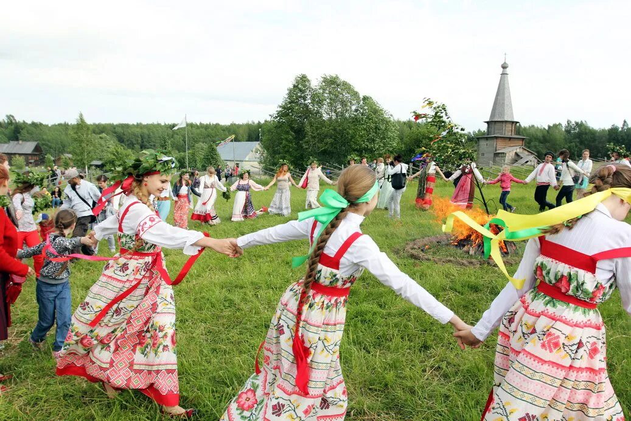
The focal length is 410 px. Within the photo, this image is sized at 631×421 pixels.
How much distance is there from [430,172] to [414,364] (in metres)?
10.1

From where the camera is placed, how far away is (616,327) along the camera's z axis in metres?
4.49

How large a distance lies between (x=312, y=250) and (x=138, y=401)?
2.17 meters

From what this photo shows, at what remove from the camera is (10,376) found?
386 centimetres

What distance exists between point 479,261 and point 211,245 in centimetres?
527

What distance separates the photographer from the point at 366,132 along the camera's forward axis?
44.6 m

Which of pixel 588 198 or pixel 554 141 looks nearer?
pixel 588 198

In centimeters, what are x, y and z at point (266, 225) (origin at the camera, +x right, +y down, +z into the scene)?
(-137, 41, 1140)

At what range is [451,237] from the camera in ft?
27.0

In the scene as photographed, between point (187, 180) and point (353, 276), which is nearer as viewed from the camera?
point (353, 276)

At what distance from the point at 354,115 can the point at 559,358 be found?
45.9m

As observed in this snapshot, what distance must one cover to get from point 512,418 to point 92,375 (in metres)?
3.04

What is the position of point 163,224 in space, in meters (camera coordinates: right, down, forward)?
(-1.11, 0.10, 3.00)

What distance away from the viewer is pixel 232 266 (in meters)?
7.03

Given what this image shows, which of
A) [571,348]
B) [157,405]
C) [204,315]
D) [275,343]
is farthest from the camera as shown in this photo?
[204,315]

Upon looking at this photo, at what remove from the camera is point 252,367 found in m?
3.79

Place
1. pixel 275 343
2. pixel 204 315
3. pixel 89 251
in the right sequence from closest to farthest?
1. pixel 275 343
2. pixel 204 315
3. pixel 89 251

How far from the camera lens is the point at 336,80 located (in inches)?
1834

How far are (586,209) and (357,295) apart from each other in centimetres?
357

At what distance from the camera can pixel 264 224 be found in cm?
1150

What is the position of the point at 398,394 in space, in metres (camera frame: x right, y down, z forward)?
(0.69, 1.53, 3.42)

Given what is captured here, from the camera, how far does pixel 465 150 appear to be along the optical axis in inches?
325

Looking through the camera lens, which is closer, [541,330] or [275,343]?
[541,330]
